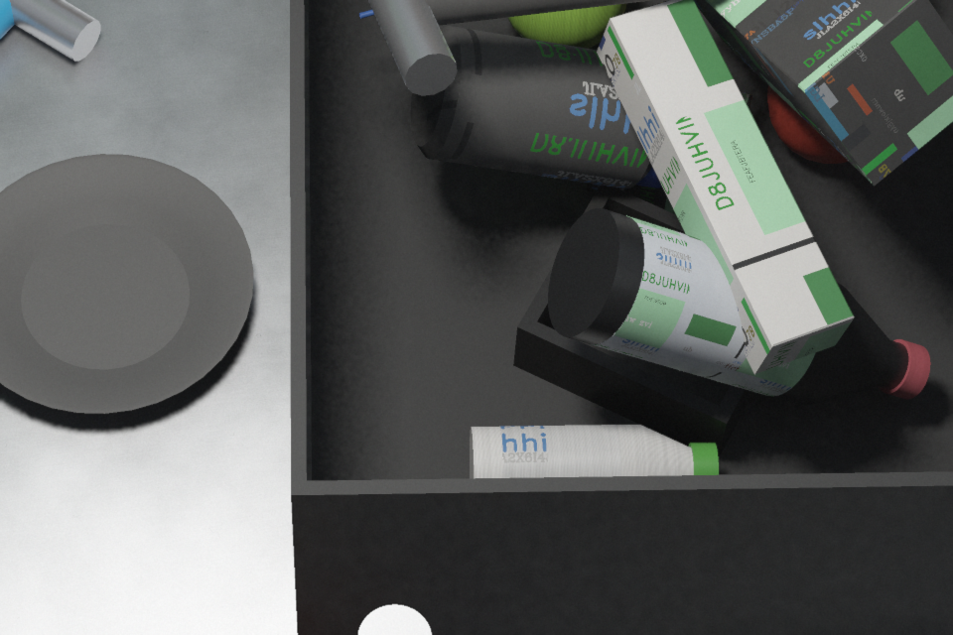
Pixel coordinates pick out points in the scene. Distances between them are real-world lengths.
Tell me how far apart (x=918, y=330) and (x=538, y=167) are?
9.28 inches

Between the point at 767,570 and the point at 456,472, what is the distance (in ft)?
0.73

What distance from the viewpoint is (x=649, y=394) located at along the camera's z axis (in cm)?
149.0

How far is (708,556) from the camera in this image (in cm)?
132.6

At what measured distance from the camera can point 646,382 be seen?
1.49 meters

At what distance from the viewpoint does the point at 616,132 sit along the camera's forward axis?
1.50 meters

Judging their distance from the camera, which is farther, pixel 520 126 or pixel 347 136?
pixel 347 136

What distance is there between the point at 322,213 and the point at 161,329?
4.55 inches

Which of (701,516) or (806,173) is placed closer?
(701,516)

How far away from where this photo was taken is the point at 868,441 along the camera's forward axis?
1523 millimetres

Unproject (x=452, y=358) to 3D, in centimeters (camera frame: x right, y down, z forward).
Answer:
(-1.3, 2.3, 153.8)

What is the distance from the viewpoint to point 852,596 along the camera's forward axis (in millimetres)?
1374

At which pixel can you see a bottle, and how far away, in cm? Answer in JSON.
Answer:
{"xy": [699, 318], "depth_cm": 140.8}

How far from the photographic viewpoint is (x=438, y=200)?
5.209 ft

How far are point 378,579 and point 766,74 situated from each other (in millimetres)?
358

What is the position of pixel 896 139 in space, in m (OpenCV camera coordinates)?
(0.210, -0.089, 1.405)

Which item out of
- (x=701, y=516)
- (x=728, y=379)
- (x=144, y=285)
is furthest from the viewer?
(x=144, y=285)

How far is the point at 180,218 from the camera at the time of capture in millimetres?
1566

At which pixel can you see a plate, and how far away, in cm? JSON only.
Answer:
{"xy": [116, 283], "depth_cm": 155.2}
